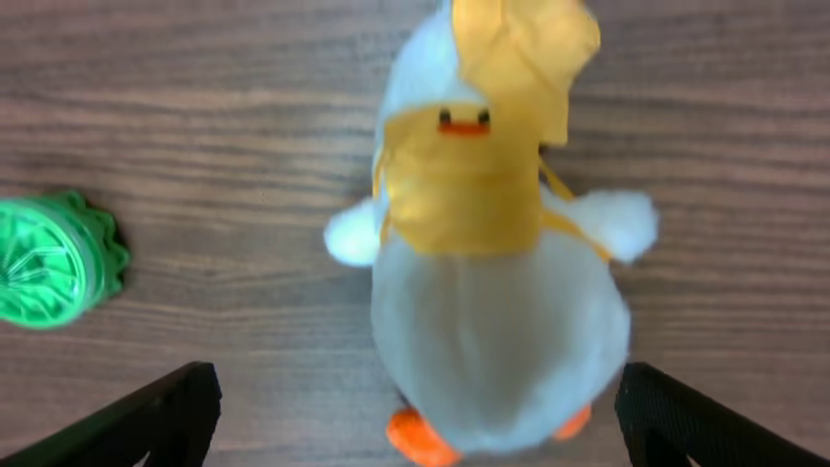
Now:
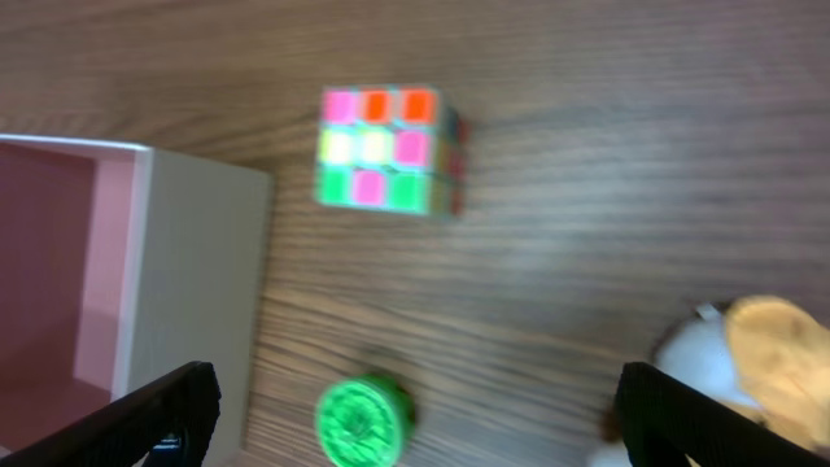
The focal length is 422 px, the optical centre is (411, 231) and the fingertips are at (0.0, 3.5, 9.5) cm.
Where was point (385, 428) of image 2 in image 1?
[58, 254]
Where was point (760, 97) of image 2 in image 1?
out of view
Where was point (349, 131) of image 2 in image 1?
out of view
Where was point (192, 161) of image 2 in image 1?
out of view
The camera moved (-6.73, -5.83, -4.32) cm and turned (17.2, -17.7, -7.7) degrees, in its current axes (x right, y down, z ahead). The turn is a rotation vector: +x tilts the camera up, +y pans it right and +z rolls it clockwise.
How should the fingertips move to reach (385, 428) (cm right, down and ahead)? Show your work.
In image 1: (58, 254)
Lens distortion: small
Without the rotation = (58, 254) rotated by (-17.2, 17.7, 7.7) degrees = (222, 337)
Disparity in x = 222 - 385 = -163 px
Pixels from centre = 222 - 411 = -189 px
Depth = (focal length * move right - pixels from centre * move ahead) / disparity = (422 * (-6.73) - (-189) * (-4.32)) / (-163) = (-2840.06 - 816.48) / (-163) = -3656.54 / (-163) = 22.4 cm
Right of the camera = (x - centre x) * depth / focal length = (385 - 411) * 22.4 / 422 = -1.4 cm
Down from the camera = (y - centre y) * depth / focal length = (428 - 231) * 22.4 / 422 = 10.5 cm
From the fingertips = (right, down, depth) - fingertips = (-1.4, 10.5, 22.4) - (0.0, 3.5, 9.5) = (-1.4, 7.0, 12.9) cm
Between the fingers? no
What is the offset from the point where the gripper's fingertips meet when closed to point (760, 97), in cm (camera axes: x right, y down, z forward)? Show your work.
In image 1: out of view, so can't triangulate
Depth by eye: about 18.3 cm
Right of the camera: about 15.4 cm
Down from the camera: about -5.9 cm
From the fingertips = (right, down, depth) - fingertips = (15.4, -5.9, 18.3) - (0.0, 3.5, 9.5) = (15.4, -9.4, 8.8) cm
Between the fingers? no
